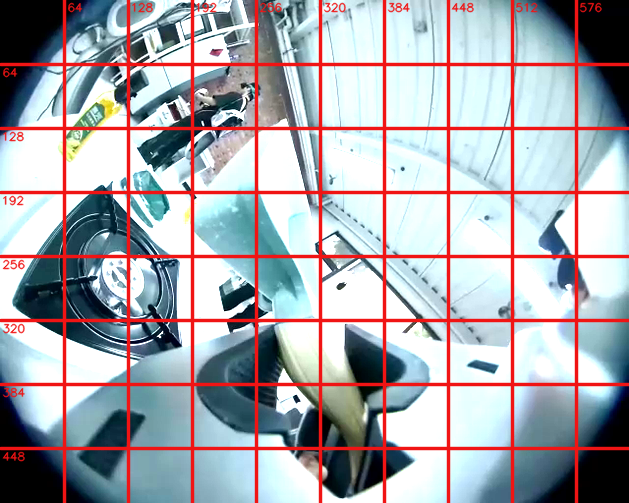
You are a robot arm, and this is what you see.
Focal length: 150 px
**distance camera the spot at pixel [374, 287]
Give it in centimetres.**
The depth is 292 centimetres.

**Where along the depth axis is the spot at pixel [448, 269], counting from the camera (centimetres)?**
Its depth is about 178 centimetres.

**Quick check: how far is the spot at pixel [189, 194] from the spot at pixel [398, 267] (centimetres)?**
approx 450 centimetres

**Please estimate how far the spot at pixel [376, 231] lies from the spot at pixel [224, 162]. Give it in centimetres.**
It's about 343 centimetres.

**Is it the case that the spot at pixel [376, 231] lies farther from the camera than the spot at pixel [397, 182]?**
Yes.

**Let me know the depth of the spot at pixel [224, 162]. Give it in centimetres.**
Somewhere near 243 centimetres.

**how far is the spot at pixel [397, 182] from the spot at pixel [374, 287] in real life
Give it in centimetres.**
Estimated: 204 centimetres.

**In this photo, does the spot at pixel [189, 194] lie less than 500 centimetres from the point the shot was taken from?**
Yes.

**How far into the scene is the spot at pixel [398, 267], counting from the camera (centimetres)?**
Estimated at 262 centimetres.

